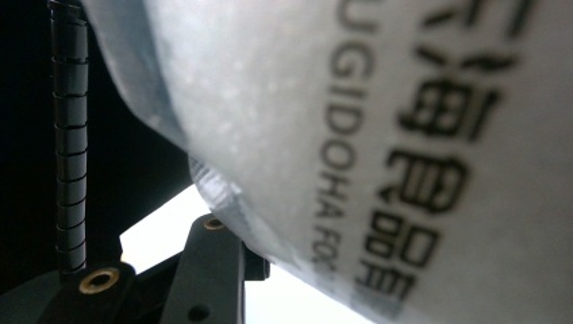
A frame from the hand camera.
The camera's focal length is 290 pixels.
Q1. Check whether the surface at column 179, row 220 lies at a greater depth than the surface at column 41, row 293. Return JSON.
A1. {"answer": true}

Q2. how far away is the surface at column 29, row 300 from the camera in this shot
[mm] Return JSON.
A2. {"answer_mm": 236}

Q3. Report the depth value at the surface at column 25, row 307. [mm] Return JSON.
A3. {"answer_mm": 231}

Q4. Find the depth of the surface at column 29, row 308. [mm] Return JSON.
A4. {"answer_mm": 228}

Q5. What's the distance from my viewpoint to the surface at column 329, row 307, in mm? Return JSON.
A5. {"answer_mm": 225}

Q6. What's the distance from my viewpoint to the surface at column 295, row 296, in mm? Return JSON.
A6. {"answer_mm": 241}

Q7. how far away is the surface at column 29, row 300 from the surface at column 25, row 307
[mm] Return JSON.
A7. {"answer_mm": 6}

